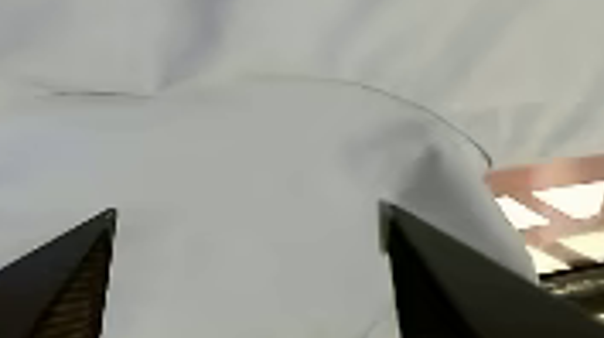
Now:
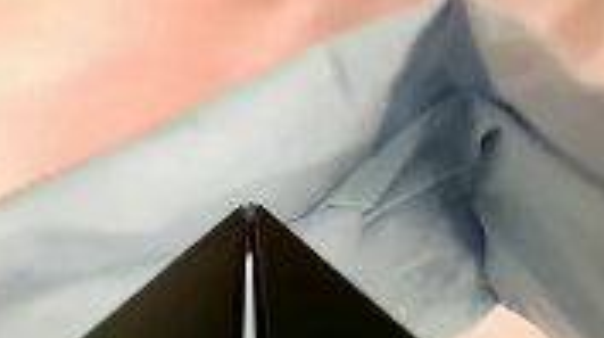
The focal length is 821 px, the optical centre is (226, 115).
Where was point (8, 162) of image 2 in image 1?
out of view
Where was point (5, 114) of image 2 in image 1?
out of view
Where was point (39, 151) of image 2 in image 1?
out of view
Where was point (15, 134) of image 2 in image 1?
out of view
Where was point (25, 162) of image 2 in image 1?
out of view
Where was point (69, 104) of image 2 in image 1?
out of view
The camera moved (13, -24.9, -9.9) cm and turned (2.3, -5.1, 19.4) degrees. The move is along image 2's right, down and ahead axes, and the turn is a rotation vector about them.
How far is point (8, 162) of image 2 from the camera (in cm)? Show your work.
Match in image 1: out of view, so can't triangulate
Depth by eye ≈ 29.0 cm
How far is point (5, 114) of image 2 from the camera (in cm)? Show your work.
Match in image 1: out of view, so can't triangulate
Depth by eye ≈ 28.6 cm
